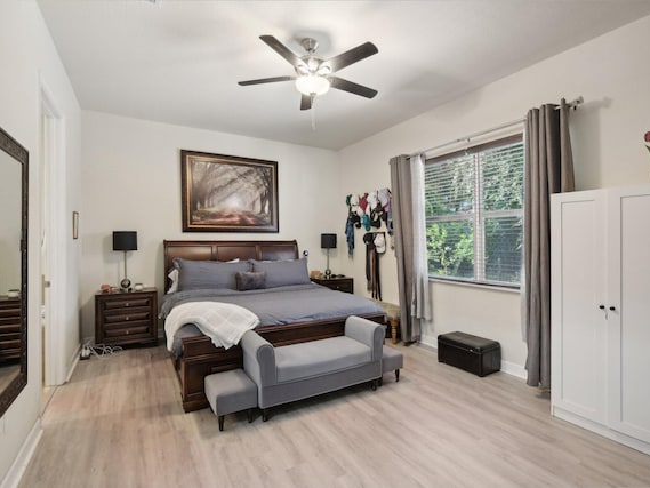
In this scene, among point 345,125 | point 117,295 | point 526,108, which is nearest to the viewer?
point 526,108

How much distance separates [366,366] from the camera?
9.35ft

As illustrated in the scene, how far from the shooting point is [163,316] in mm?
3757

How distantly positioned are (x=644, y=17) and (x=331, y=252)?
14.9 feet

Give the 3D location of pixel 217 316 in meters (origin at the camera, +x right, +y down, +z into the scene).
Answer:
(-0.87, 0.59, 2.70)

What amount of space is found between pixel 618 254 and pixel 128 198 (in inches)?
202

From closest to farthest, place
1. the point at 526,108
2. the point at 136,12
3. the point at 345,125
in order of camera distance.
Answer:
the point at 136,12
the point at 526,108
the point at 345,125

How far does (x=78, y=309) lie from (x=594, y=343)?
502cm

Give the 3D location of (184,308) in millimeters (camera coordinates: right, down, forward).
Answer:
(-1237, 564, 2929)

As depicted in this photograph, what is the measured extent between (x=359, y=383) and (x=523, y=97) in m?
3.08

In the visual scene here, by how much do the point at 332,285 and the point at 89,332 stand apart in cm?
331

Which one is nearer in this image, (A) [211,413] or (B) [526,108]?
(A) [211,413]

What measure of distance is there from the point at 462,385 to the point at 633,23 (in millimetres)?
3207

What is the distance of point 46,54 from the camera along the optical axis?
8.21ft

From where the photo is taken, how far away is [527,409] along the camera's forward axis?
2.59m

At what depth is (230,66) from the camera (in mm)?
3077

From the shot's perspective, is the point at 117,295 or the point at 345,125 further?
the point at 345,125

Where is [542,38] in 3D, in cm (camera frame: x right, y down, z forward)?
(176, -166, 266)

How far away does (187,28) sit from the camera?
252 centimetres

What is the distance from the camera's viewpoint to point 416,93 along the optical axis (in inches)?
144

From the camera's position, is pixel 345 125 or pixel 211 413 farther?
pixel 345 125

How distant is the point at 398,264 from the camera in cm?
435

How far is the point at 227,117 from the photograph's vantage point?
4332 mm
